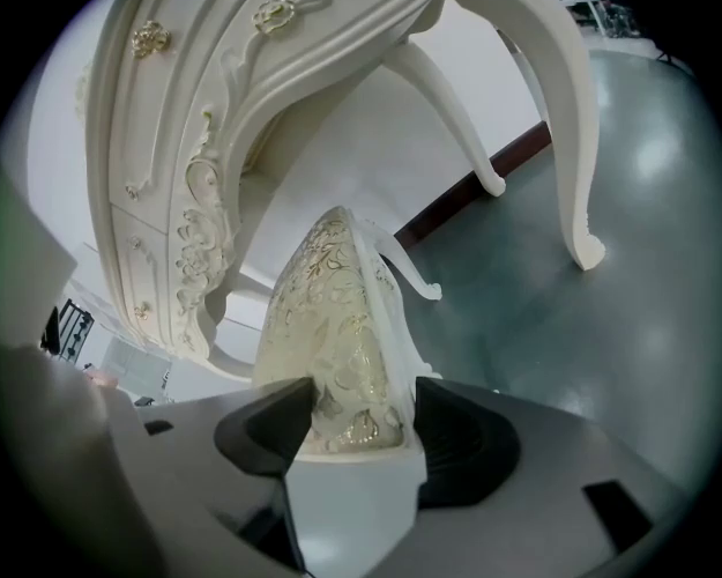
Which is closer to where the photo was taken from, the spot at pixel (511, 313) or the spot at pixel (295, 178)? spot at pixel (511, 313)
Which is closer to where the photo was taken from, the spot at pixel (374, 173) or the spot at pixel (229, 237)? spot at pixel (229, 237)
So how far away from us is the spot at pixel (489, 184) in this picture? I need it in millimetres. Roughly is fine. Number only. 442
